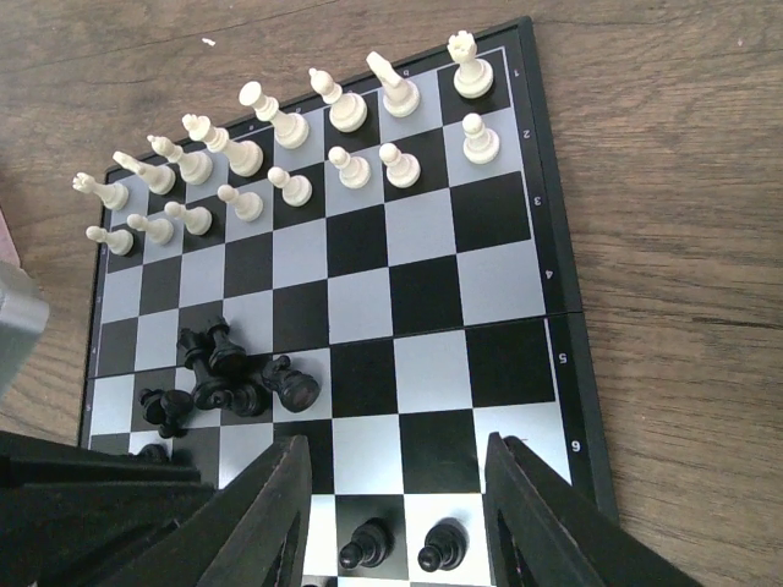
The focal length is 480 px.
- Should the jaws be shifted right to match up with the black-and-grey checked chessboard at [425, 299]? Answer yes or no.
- yes
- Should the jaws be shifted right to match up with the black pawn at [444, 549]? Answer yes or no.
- yes
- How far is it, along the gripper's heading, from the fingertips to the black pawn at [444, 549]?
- 4.3 centimeters
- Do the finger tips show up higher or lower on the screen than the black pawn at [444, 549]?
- higher
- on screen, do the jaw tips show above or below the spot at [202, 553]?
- above
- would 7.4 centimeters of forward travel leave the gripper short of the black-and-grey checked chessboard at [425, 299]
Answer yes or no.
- yes
